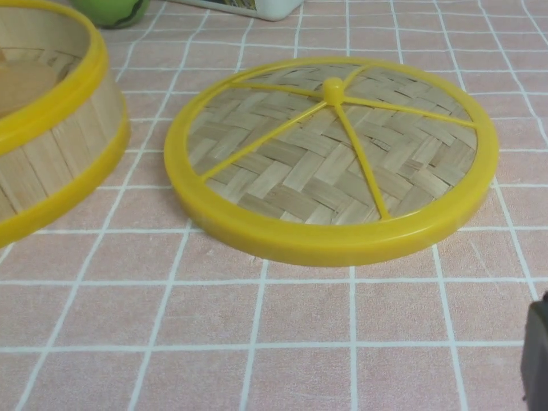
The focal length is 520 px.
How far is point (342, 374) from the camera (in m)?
0.242
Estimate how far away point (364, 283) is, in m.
0.282
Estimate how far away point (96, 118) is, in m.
0.328
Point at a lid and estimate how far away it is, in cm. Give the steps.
Position in the image: (337, 146)
Opposite edges: (166, 161), (496, 161)
Apparent size = 496 - 166 = 330 px
Real size ≈ 20.8 cm
Depth = focal length · real size / apparent size = 520 · 20.8 / 330 = 32.8 cm
